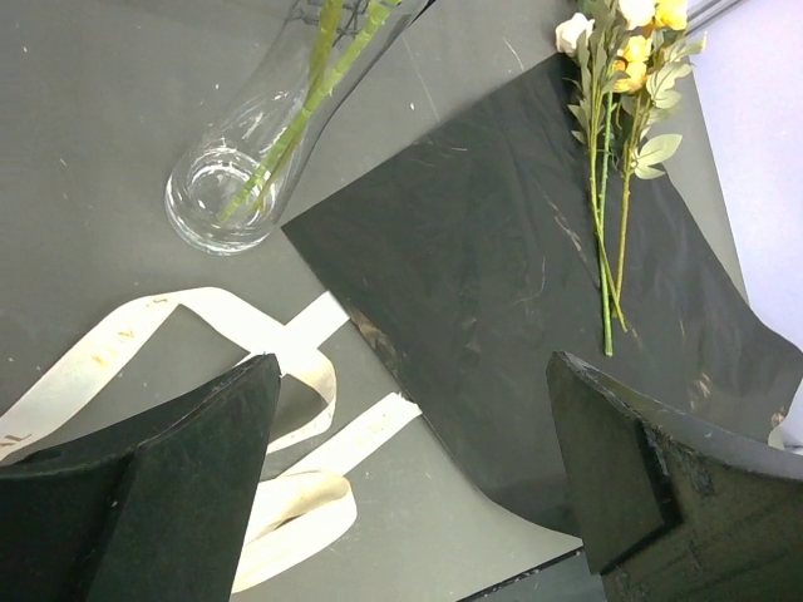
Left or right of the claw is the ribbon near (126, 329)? left
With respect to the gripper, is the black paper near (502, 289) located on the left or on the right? right
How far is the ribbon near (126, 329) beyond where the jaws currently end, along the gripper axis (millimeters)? 80 mm
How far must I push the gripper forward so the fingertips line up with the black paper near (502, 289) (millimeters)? 214 mm
